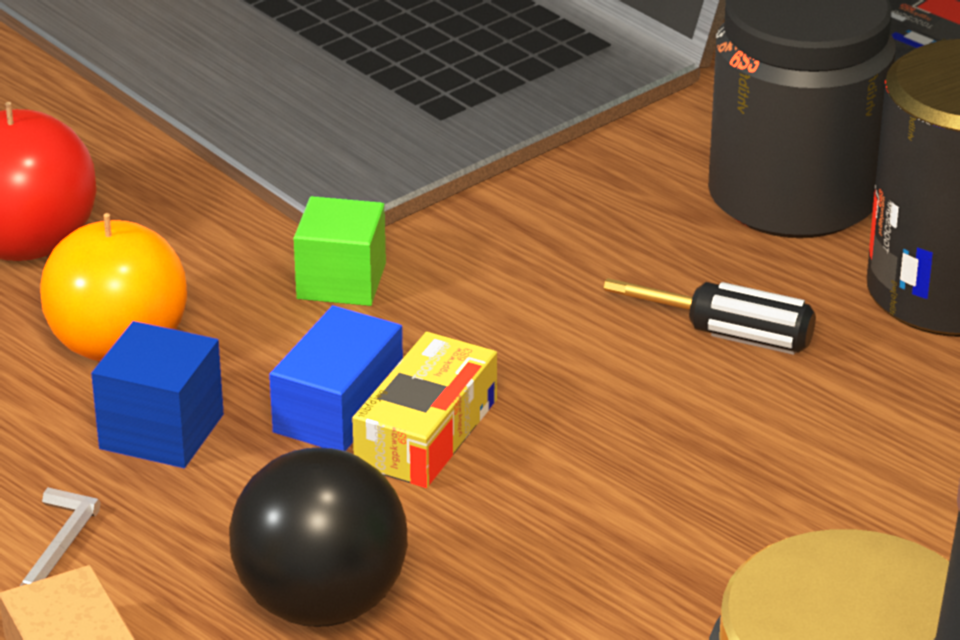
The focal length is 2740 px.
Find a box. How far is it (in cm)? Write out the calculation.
Location: (426, 408)
Endpoints: (389, 374), (467, 436)
Span in pixels = √((467 − 389)² + (436 − 374)²) = 100 px
Real span ≈ 4.1 cm
Distance = focal length × real span / span in pixels = 2740 × 4.1 / 100 = 112.3 cm
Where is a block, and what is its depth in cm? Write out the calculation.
Location: (332, 376)
Endpoints: (293, 438), (366, 315)
Span in pixels = √((366 − 293)² + (438 − 315)²) = 143 px
Real span ≈ 6.1 cm
Distance = focal length × real span / span in pixels = 2740 × 6.1 / 143 = 116.9 cm
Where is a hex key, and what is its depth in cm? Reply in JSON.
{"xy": [67, 532], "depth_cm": 106.6}
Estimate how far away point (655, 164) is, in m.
1.297
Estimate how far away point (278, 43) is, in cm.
136.8
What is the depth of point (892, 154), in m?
1.151
